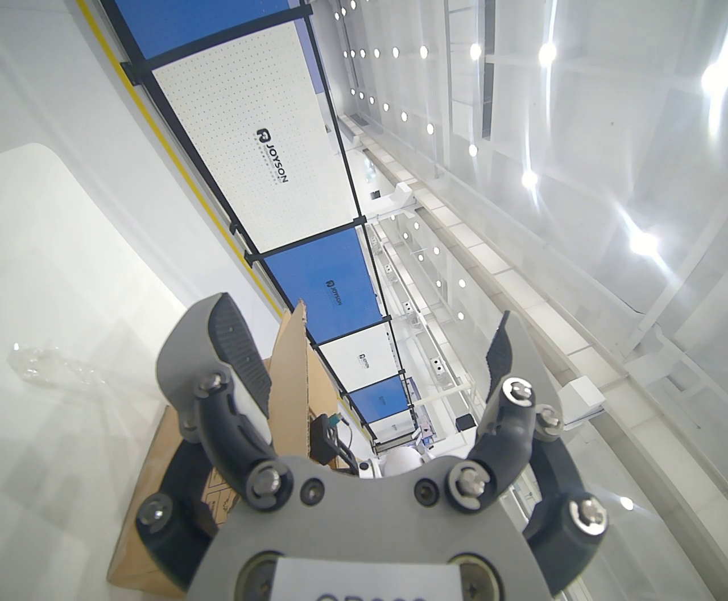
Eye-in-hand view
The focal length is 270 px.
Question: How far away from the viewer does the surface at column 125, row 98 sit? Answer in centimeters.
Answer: About 143.5 centimeters from the camera.

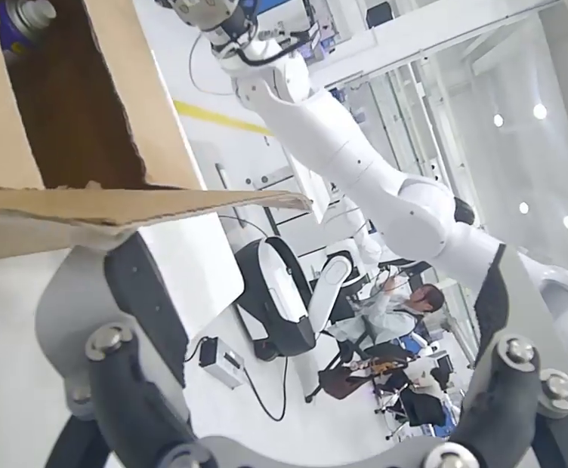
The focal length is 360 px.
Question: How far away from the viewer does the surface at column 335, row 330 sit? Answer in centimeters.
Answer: About 261.4 centimeters from the camera.

